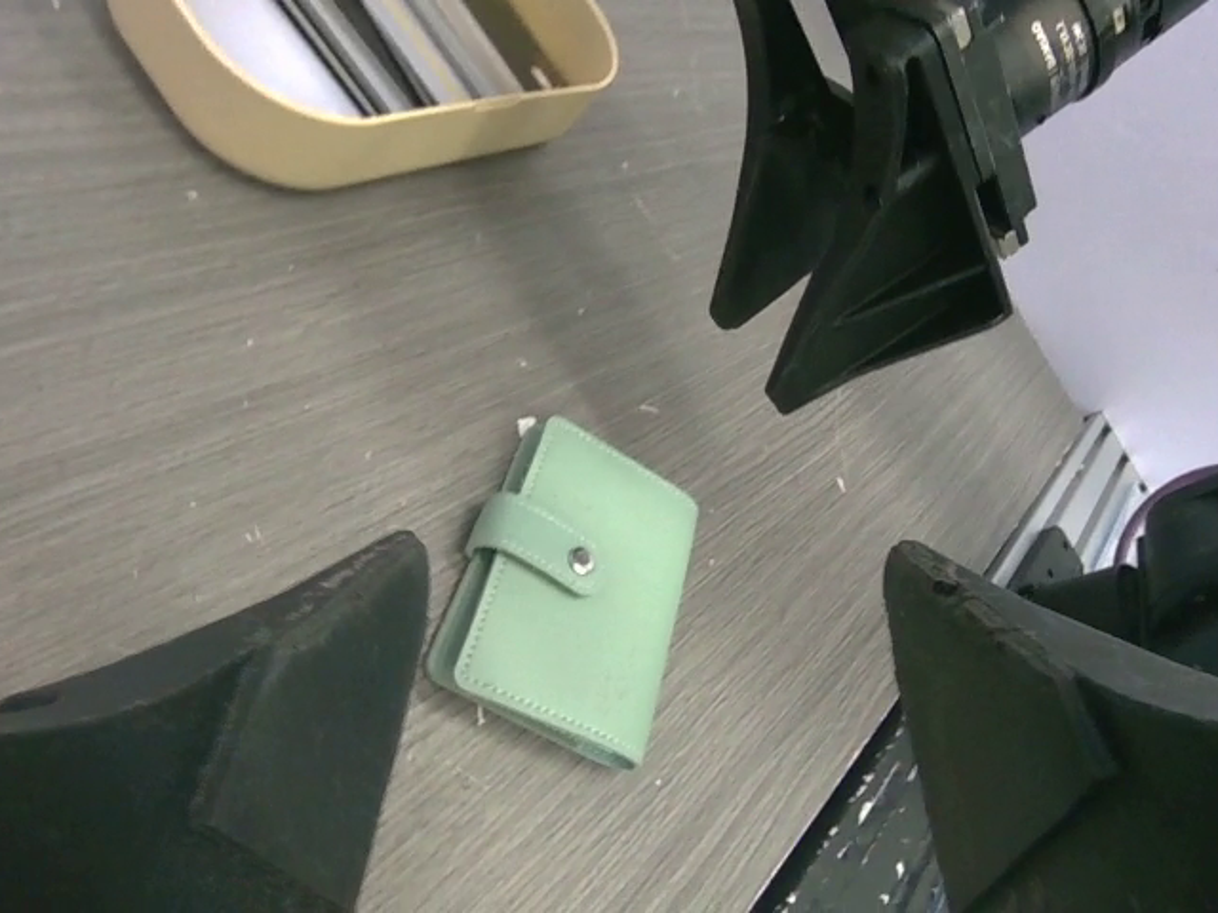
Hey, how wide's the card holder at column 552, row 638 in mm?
76
